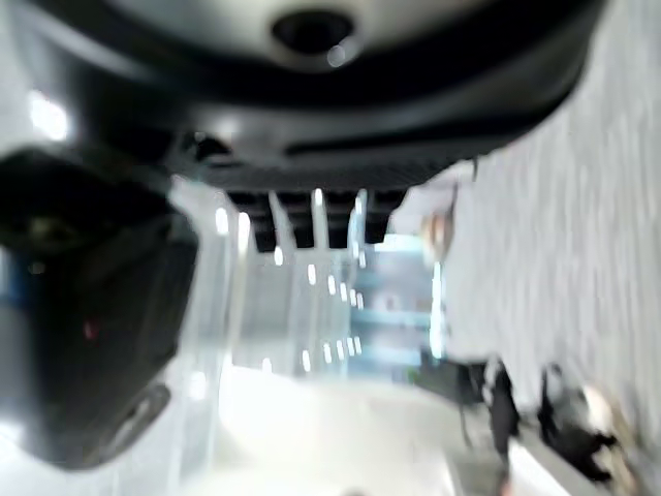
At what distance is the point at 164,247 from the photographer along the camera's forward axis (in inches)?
2.90

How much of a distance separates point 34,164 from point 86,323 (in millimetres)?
32

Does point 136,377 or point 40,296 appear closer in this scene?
point 40,296

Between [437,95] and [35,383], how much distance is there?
0.092 meters

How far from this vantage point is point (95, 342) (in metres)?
0.067

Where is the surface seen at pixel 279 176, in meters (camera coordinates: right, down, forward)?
(-0.010, -0.018, 0.065)

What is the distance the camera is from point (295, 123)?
48 millimetres

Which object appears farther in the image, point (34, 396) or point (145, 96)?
point (34, 396)

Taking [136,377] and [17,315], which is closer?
[17,315]

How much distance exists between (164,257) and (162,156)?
0.025 m

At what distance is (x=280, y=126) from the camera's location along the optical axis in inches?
1.92

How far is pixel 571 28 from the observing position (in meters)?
0.041

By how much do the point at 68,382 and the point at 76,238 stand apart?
34 mm

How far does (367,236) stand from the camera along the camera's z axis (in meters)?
0.169

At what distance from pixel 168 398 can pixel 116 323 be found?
52 mm

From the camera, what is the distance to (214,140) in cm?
5.9

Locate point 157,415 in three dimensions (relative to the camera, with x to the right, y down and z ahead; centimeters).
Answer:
(-5.8, 5.4, 10.6)

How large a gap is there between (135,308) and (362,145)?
6.4 cm

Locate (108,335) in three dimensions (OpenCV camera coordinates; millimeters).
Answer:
(-49, 17, 69)

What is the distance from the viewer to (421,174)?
0.212 ft

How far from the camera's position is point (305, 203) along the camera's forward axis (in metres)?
0.134
